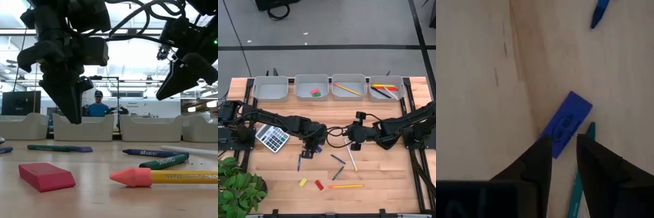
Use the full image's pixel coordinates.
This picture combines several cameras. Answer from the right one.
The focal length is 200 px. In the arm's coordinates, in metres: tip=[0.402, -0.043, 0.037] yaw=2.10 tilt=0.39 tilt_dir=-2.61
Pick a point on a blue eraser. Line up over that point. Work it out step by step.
Blue eraser: at (566, 123)
Where the gripper would land: (563, 138)
Offset right in the picture ≈ 0.002 m
Offset up in the picture ≈ 0.012 m
Picture right, in the arm's axes = (cos(yaw), sin(yaw)) = (cos(2.10), sin(2.10)) = (-0.505, 0.863)
Picture up, in the arm's axes = (-sin(yaw), cos(yaw)) = (-0.863, -0.505)
Move = offset right × picture right + offset up × picture up = 0.002 × (-0.505, 0.863) + 0.012 × (-0.863, -0.505) = (-0.011, -0.004) m
New position = tip + move = (0.402, -0.043) + (-0.011, -0.004) = (0.391, -0.047) m
Length of the move = √((-0.011)² + (-0.004)²) = 0.012 m
Lined up before the move (within 0.02 m)? 0.012 < 0.02, so yes
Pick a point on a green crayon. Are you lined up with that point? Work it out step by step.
Green crayon: at (576, 196)
Where the gripper would land: (563, 138)
Offset right in the picture ≈ 0.009 m
Offset up in the picture ≈ -0.047 m
Picture right, in the arm's axes = (cos(yaw), sin(yaw)) = (cos(2.10), sin(2.10)) = (-0.505, 0.863)
Picture up, in the arm's axes = (-sin(yaw), cos(yaw)) = (-0.863, -0.505)
Move = offset right × picture right + offset up × picture up = 0.009 × (-0.505, 0.863) + (-0.047) × (-0.863, -0.505) = (0.036, 0.032) m
New position = tip + move = (0.402, -0.043) + (0.036, 0.032) = (0.438, -0.011) m
Length of the move = √(0.036² + 0.032²) = 0.048 m
Lined up (within 0.02 m)? 0.048 ≥ 0.02, so no
